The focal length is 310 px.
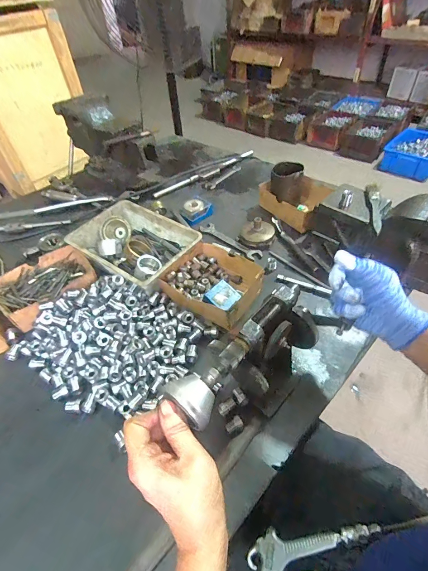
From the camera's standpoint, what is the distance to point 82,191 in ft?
2.940

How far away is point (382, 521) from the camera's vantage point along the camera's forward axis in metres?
0.413

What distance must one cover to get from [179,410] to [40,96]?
7.034 feet

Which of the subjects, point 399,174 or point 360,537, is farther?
point 399,174

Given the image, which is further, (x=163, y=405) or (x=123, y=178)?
(x=123, y=178)

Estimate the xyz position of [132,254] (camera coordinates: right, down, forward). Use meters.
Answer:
(-0.166, -0.063, 0.617)

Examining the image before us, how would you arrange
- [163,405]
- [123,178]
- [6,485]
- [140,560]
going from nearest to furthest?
[163,405] < [140,560] < [6,485] < [123,178]

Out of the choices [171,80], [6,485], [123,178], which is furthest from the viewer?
[171,80]

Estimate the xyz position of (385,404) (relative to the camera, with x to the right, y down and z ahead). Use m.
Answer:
(0.575, 0.401, 1.033)

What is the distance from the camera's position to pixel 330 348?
509mm

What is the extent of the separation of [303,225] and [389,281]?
364 mm

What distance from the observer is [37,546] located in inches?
14.40

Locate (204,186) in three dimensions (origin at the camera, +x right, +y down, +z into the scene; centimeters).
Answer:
(-2.7, -29.1, 90.1)

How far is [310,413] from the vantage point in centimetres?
44.6

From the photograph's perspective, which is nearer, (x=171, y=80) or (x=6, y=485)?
(x=6, y=485)

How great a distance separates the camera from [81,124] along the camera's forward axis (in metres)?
0.954

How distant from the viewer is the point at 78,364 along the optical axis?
19.15 inches

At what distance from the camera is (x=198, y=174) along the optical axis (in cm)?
93.8

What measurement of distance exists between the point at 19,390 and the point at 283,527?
460 mm

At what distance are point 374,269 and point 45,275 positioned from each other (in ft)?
1.940

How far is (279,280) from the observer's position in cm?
61.2

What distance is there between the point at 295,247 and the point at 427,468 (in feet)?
2.677

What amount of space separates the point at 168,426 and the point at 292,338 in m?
0.209
